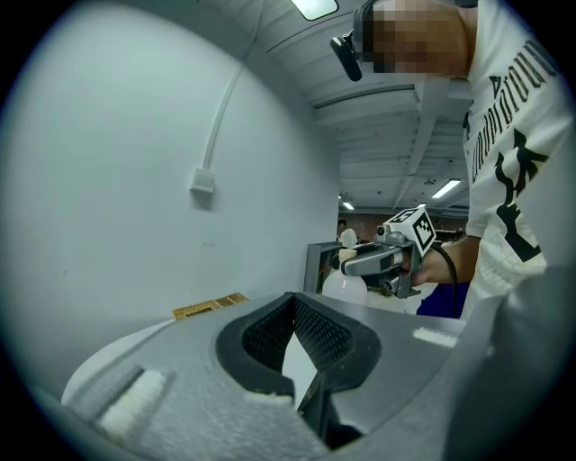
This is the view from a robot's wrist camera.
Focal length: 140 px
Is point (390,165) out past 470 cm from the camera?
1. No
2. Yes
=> 1
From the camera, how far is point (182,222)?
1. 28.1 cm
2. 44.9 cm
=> 2
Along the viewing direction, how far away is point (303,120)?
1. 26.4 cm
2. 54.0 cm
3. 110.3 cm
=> 3
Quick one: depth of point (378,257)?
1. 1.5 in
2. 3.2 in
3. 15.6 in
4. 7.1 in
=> 4
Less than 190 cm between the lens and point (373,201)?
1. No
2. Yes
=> 1
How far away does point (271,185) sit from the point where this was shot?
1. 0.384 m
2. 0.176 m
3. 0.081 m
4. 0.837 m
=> 4
